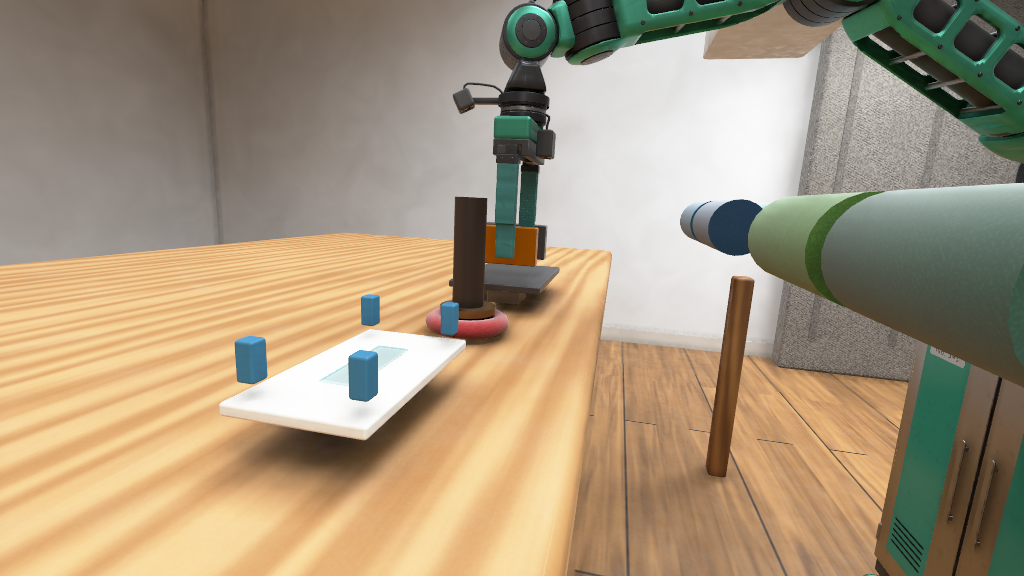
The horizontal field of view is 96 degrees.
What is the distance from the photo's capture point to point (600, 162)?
2951 mm

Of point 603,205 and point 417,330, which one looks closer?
point 417,330

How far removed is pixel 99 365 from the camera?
390 millimetres

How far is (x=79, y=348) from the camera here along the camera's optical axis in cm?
42.7

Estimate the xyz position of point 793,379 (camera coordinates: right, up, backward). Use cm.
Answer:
(155.4, -50.5, -254.5)

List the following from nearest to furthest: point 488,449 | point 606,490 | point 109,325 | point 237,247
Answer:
point 488,449, point 109,325, point 237,247, point 606,490

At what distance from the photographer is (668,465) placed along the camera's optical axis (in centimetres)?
163.3

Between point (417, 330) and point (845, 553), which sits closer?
point (417, 330)

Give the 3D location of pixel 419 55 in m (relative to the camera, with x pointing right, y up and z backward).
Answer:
(-0.621, 1.560, -3.093)

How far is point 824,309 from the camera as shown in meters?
2.61

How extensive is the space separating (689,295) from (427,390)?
9.399ft

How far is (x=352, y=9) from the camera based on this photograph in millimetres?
3141

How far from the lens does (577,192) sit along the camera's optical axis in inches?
118.68

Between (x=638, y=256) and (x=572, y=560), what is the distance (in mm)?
2138

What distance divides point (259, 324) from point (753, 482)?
1.63 meters

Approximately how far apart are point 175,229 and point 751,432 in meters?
3.85

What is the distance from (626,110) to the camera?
286.4 centimetres

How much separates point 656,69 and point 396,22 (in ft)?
5.70

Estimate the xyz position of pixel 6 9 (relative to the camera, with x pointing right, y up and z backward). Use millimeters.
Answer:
(-2562, 1411, -2336)

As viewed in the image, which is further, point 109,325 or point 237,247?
point 237,247

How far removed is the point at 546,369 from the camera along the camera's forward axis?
431 mm

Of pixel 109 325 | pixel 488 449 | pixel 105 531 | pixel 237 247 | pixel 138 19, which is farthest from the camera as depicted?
pixel 138 19

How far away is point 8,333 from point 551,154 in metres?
0.62
